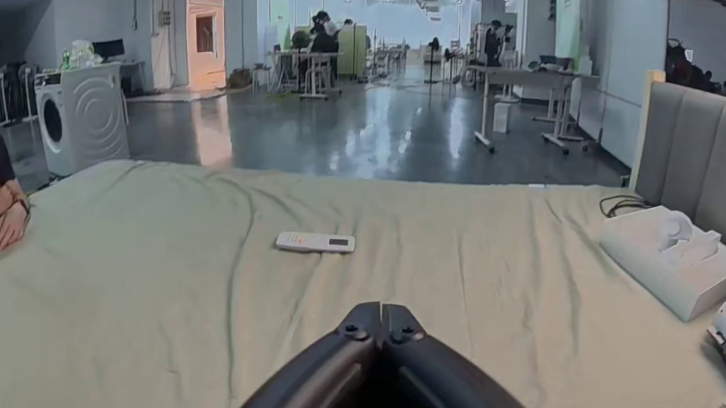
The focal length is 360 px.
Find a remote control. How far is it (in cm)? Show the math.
Position in the image: (291, 239)
Opposite edges: (276, 240), (354, 246)
Size in pixels = sqrt((354 - 276)^2 + (246 - 240)^2) = 78 px
Physical size ≈ 16.0 cm
Depth = focal length * physical size / size in pixels = 360 * 16.0 / 78 = 73.8 cm
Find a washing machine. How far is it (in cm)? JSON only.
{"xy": [81, 108], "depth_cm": 205.0}
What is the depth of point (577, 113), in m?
4.085
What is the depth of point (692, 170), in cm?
65.7
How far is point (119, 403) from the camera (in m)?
0.299
